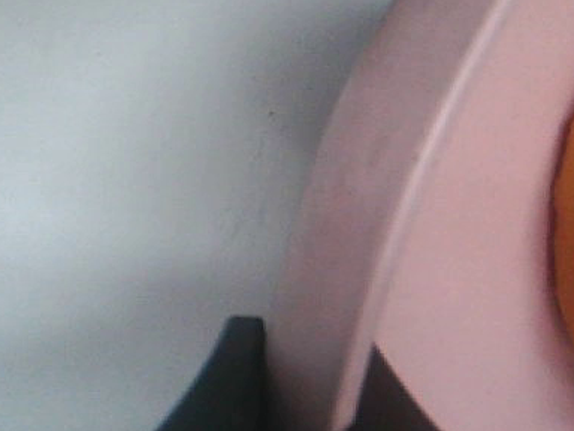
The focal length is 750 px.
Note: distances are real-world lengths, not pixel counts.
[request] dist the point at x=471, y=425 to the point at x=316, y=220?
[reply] 2.8 inches
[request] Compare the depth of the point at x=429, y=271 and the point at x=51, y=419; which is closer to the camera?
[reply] the point at x=429, y=271
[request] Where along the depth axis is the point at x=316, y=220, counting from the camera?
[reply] 3.6 inches
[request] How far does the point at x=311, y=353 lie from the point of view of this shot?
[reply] 3.4 inches
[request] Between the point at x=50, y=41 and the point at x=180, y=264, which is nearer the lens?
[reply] the point at x=50, y=41
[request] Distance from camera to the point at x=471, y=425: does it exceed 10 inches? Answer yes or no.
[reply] no
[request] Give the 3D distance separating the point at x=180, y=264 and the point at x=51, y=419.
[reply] 2.0 inches
